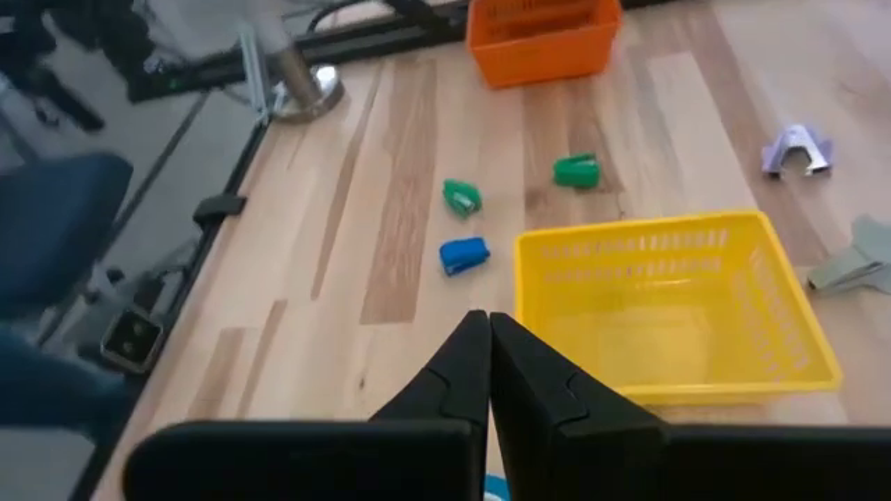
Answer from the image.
Question: Is the yellow basket at pixel 663,298 farther from the right or left edge of the photo?
[A] right
[B] left
Answer: [B] left

Question: If a crop mistakenly cut the part of the yellow basket at pixel 663,298 out of the photo, which half was kept, left or right?
[A] left
[B] right
Answer: [A] left

